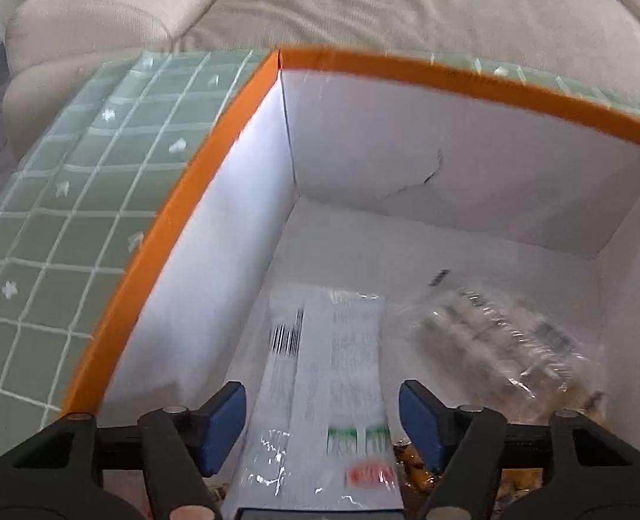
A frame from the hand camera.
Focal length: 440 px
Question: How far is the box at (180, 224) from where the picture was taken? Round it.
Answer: 6 inches

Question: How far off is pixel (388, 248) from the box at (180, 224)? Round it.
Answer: 6 inches

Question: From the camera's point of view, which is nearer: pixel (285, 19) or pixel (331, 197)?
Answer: pixel (331, 197)

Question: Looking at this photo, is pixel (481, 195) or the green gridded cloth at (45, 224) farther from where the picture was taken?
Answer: the green gridded cloth at (45, 224)

